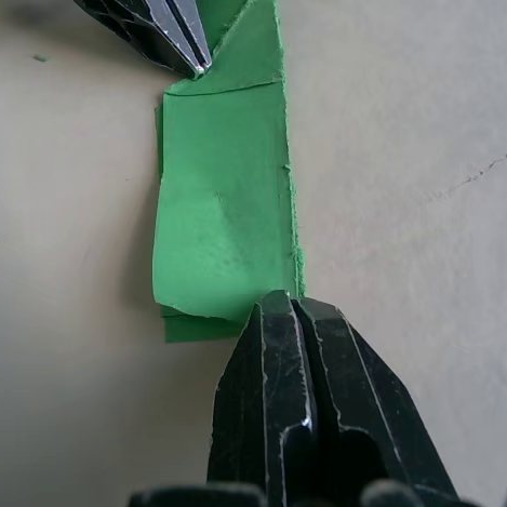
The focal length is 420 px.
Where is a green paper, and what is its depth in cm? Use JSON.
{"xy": [226, 249], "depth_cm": 11.1}
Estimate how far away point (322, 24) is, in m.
0.140
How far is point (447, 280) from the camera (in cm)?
10.7
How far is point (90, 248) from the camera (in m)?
0.111
